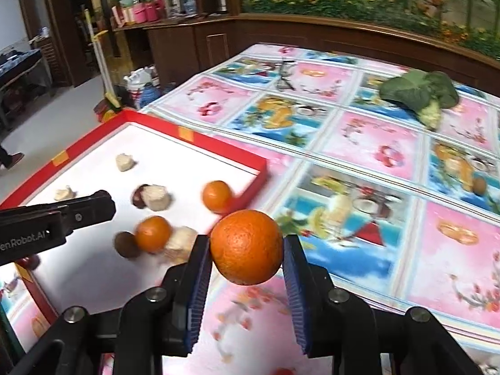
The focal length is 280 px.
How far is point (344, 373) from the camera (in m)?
0.047
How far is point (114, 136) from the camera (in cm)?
37.5
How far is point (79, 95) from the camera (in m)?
2.623
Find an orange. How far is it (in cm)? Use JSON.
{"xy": [247, 239], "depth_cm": 10.7}
